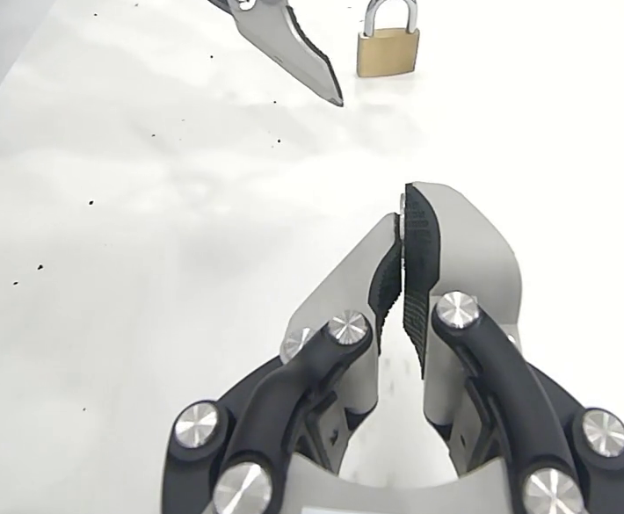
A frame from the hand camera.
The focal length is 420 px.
Guess how far pixel column 224, row 107 is from the lens. In millimeters, please. Use a full sentence.
The range from the camera to pixel column 224, row 107 is 276 millimetres.
Can you tell me which is farther away, pixel column 497, row 387 or pixel column 417, row 174? Use a full sentence.
Between pixel column 497, row 387 and pixel column 417, row 174, the object deeper in the scene is pixel column 417, row 174.
Using depth, how far is pixel column 497, row 387 from pixel column 50, row 203? In millimeters, please. Use a full sentence.
The Euclidean distance from pixel column 497, row 387 to pixel column 50, row 203 measures 244 millimetres.
Range to pixel column 482, row 279? In millimeters, please. Tell me briefly.
Pixel column 482, row 279 sits 95 millimetres from the camera.
Determine whether pixel column 279, row 98 is positioned farther from the camera than pixel column 50, row 203.
Yes.
Please tell me the depth of pixel column 519, row 165 as seen from the camera. In millimeters, please. Use a full sentence.
From the look of it, pixel column 519, row 165 is 241 millimetres from the camera.
How distant is pixel column 279, row 98 from pixel column 417, row 174? In millimeters, please. Use a full sentence.
From pixel column 417, row 174 to pixel column 279, row 98 it is 109 millimetres.
For the log: distance between pixel column 519, row 165 and pixel column 224, row 107? In millimeters, please. Use a full sentence.
The Euclidean distance from pixel column 519, row 165 to pixel column 224, row 107 measures 193 millimetres.
